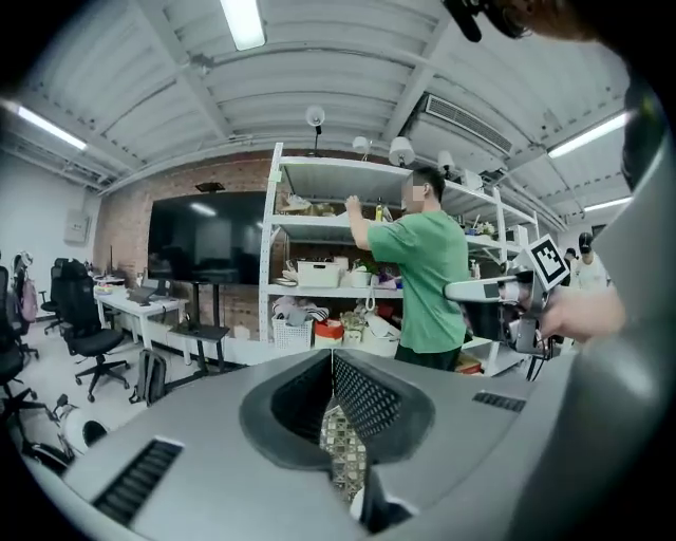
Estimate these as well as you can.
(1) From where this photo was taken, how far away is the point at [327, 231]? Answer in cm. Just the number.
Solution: 113.2
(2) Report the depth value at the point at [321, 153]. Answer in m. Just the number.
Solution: 1.596
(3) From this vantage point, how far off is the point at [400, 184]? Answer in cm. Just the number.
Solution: 112.0
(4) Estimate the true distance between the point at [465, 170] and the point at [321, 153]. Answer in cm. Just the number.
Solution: 153.4
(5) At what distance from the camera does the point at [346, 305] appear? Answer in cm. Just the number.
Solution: 158.6
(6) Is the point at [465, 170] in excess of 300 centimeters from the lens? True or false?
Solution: False
